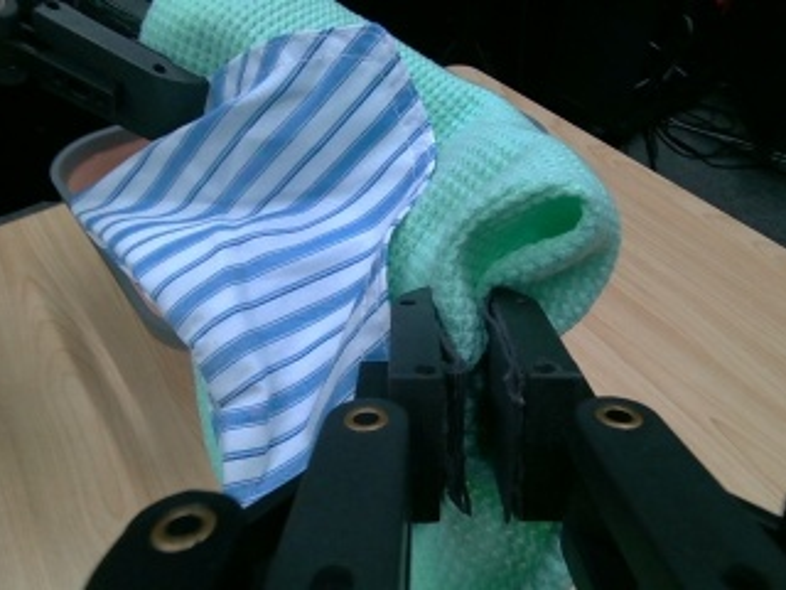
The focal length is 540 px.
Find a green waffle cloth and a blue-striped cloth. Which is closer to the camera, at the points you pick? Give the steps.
Green waffle cloth: at (509, 224), depth ~ 9.5 cm
Blue-striped cloth: at (241, 217), depth ~ 12.8 cm
Compare the depths: 9.5 < 12.8
Answer: green waffle cloth
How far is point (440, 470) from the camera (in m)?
0.075
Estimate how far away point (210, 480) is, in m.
0.281
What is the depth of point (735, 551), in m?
0.048
